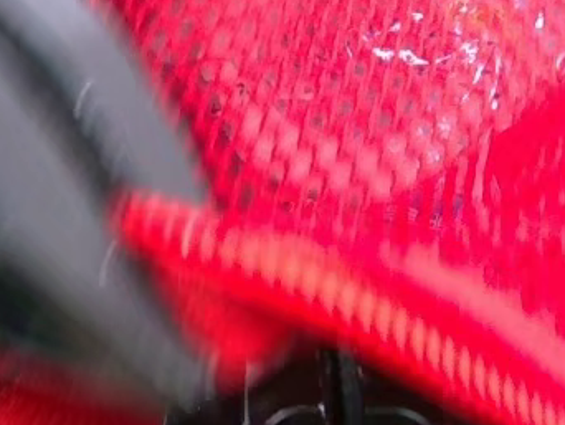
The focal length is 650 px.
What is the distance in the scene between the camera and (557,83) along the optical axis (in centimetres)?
9.6

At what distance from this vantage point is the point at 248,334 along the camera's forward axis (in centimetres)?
6.6

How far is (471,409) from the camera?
0.211 ft

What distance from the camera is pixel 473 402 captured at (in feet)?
0.210

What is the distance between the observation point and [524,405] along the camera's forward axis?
0.227 ft

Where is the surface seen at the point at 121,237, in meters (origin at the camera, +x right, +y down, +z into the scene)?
(-0.014, 0.002, 0.057)

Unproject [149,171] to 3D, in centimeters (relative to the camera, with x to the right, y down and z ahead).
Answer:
(-1.2, -0.4, 5.9)

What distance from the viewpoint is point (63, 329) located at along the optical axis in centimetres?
5.8

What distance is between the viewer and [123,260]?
0.057m

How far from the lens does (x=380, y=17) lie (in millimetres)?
94

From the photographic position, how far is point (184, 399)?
6.5 centimetres

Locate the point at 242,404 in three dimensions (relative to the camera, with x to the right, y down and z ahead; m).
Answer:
(-0.004, 0.018, 0.062)
